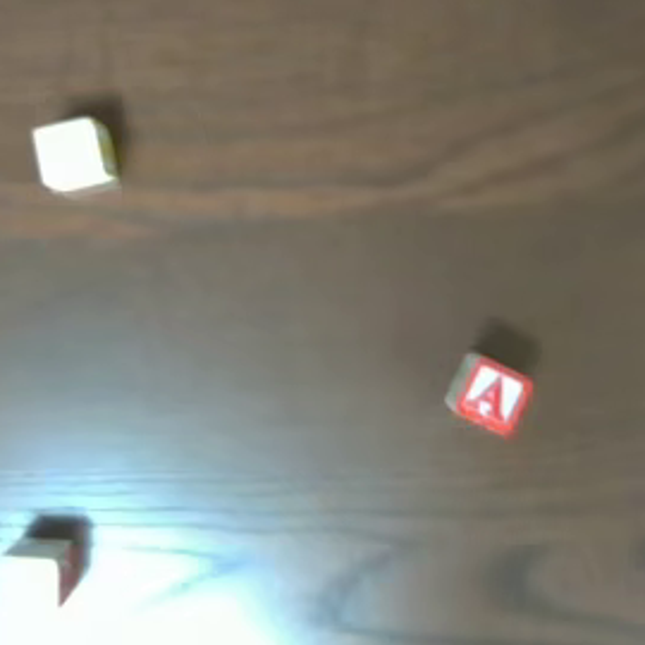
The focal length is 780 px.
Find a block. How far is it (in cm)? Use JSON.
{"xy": [490, 395], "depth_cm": 37.9}
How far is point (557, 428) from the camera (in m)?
0.406
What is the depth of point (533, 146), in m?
0.404
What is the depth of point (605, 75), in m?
0.401
